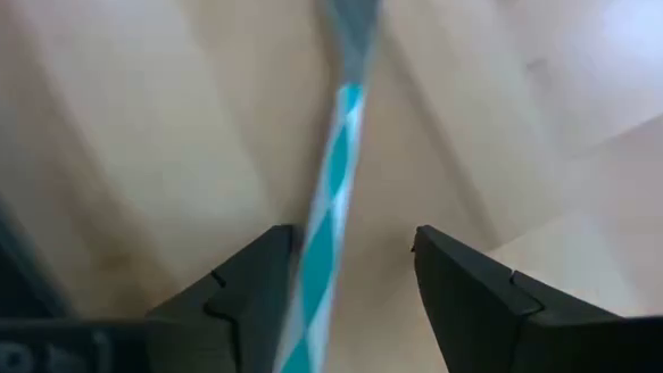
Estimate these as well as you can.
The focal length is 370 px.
[request] What is the distance between pixel x=263, y=350 and pixel x=345, y=324, measured point to point?
A. 4 cm
B. 2 cm
[reply] A. 4 cm
[request] How far away does pixel x=518, y=98 sit from the point where this was shot?
A. 1 cm
B. 12 cm
C. 5 cm
D. 2 cm
[reply] B. 12 cm
[request] So how far away from us is pixel x=214, y=298 in this picture?
A. 4 cm
B. 1 cm
C. 2 cm
D. 7 cm
[reply] D. 7 cm
[request] Pixel x=125, y=226: less than 23 cm from camera?
A. Yes
B. No
[reply] A. Yes
[request] Which is farther away in this picture, pixel x=263, y=350 or pixel x=118, y=192?
A. pixel x=263, y=350
B. pixel x=118, y=192
[reply] B. pixel x=118, y=192
[request] Find the depth of pixel x=590, y=299.
A. 6 cm
B. 3 cm
C. 12 cm
[reply] C. 12 cm
